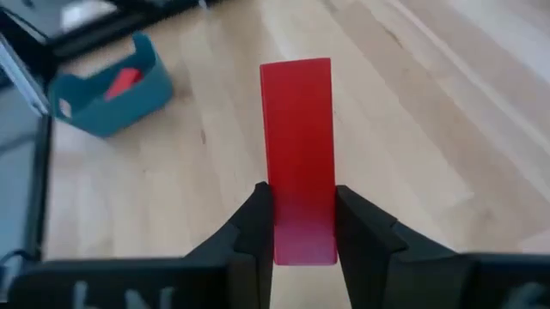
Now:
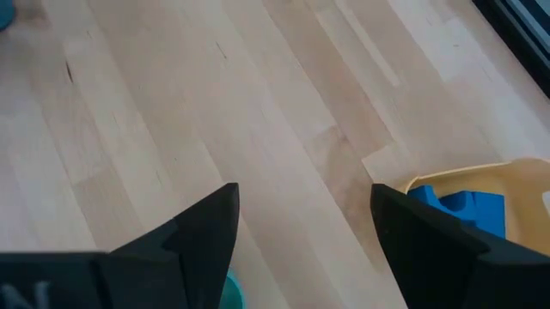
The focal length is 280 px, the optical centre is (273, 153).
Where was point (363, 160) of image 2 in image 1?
[522, 242]
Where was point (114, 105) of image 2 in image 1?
[237, 166]
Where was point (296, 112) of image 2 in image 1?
[422, 180]
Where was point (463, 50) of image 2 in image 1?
out of view
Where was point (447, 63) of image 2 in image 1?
out of view
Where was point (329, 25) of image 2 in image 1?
[454, 90]
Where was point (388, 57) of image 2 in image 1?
[536, 121]
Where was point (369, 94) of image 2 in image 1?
[515, 163]
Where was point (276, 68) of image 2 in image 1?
[396, 134]
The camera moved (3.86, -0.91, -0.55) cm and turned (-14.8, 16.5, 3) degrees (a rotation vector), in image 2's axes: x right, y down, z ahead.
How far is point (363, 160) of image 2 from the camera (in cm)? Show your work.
Match in image 1: (522, 242)
Lens distortion: small
Without the rotation = (522, 242) rotated by (14.8, -16.5, -3) degrees = (400, 150)
Shift in x = 400 - 363 = 37 px
Pixels from centre = 400 - 273 = 127 px
Depth = (focal length * move right - pixels from centre * move ahead) / shift = (280 * 3.86 - 127 * (-0.55)) / 37 = (1080.8 - (-69.85)) / 37 = 1150.65 / 37 = 31.1 cm
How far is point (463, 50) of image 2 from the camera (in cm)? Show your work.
Match in image 1: out of view, so can't triangulate
Depth ~ 34.5 cm
